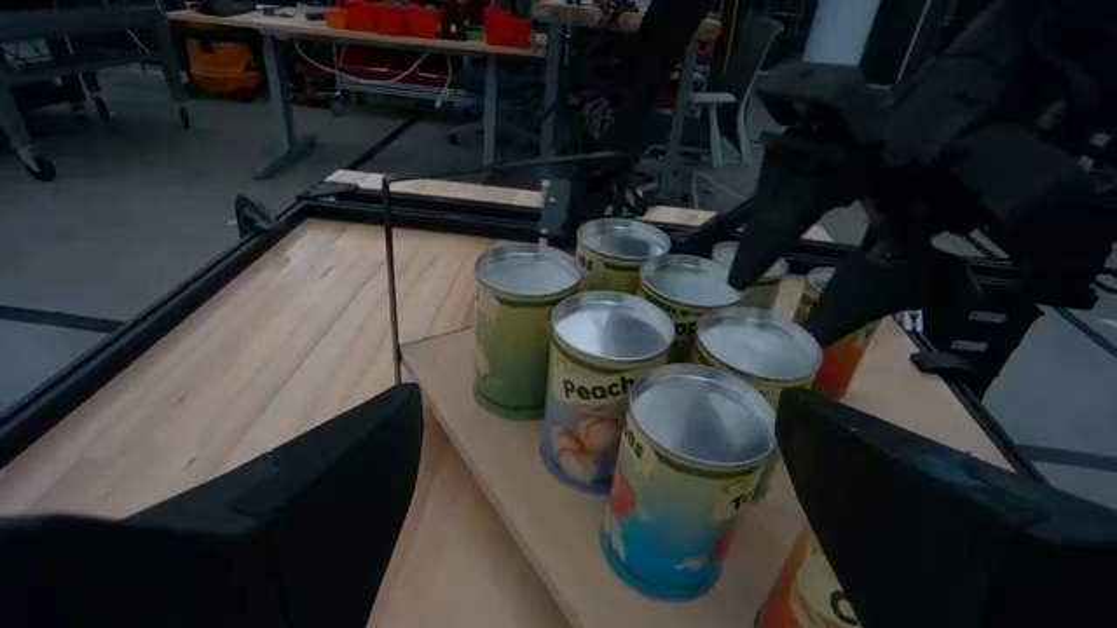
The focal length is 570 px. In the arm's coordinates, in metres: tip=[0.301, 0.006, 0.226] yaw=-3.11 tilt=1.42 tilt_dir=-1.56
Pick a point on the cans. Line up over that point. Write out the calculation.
Cans: pixel (603, 374)
Spot straight below the gripper: below the image
Gap right in the image: about 0.019 m
Gap up in the image: about 0.157 m
Image right, in the arm's axes = (cos(yaw), sin(yaw)) = (cos(-3.11), sin(-3.11)) = (-1.000, -0.032)
Image up, in the arm's axes = (-sin(yaw), cos(yaw)) = (0.032, -1.000)
Move = gap right * image right + gap up * image up = 0.019 * (-1.000, -0.032) + 0.157 * (0.032, -1.000) = (-0.014, -0.158) m
Target = tip + move = (0.301, 0.006) + (-0.014, -0.158) = (0.287, -0.152) m
Length of the move = sqrt((-0.014)^2 + (-0.158)^2) = 0.159 m
Lined up before moving (within 0.02 m)? 0.159 >= 0.02, so no
